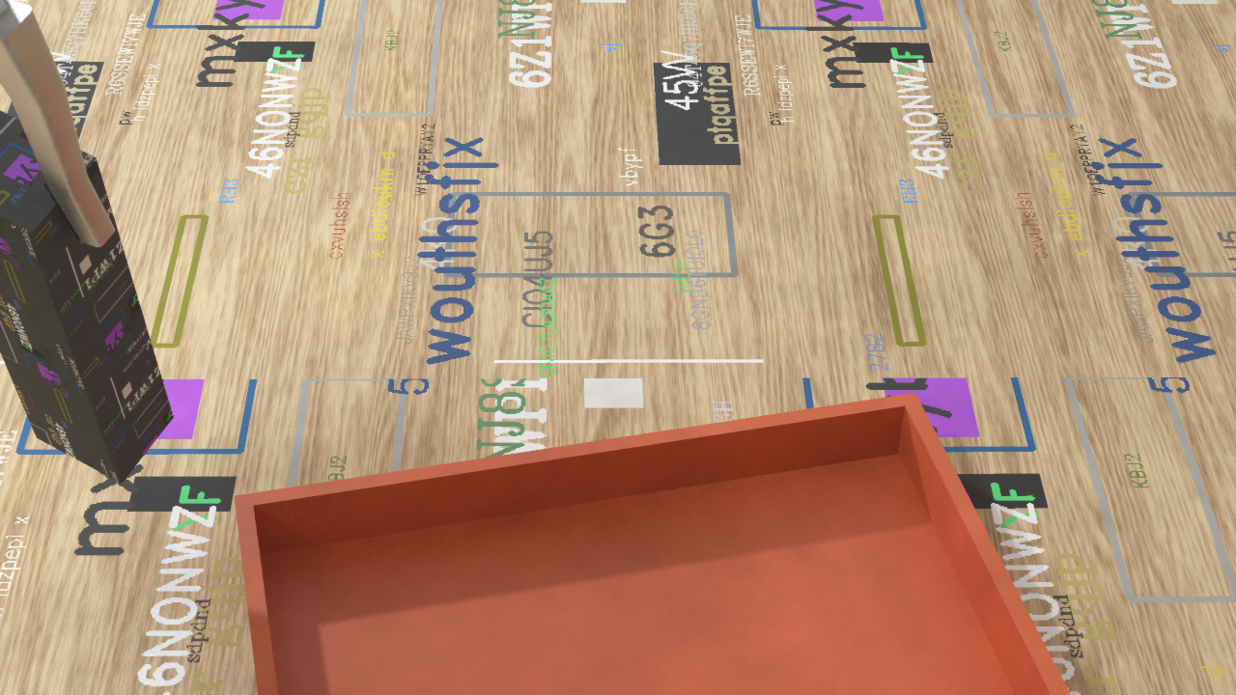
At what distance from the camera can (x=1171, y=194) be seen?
1084mm

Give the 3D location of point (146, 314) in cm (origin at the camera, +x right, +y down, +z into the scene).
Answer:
(-24.0, -1.7, 99.4)

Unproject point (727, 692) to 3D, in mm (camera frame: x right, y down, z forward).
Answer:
(45, 143, 812)

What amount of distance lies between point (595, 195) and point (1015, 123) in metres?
0.254

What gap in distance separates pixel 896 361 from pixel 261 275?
13.03 inches

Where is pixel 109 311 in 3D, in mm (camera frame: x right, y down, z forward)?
(-188, -13, 724)

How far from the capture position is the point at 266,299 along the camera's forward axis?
100.4 centimetres

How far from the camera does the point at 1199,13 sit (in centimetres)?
123.0

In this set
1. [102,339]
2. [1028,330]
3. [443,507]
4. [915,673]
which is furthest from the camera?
[1028,330]

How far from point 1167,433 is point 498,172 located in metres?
0.390

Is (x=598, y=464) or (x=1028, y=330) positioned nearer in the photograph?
(x=598, y=464)

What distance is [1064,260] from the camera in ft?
3.407

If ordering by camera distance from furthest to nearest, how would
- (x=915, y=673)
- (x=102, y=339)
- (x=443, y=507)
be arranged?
1. (x=443, y=507)
2. (x=915, y=673)
3. (x=102, y=339)

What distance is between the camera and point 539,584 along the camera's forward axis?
0.855 meters

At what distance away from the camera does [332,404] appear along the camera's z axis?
0.945 m

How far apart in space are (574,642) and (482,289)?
0.245 metres

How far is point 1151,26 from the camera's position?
3.991 ft

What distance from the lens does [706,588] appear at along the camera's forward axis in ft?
2.805

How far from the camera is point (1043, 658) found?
788 mm

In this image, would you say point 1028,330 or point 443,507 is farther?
point 1028,330

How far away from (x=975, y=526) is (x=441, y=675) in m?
0.237

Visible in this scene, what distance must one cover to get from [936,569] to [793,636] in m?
0.077
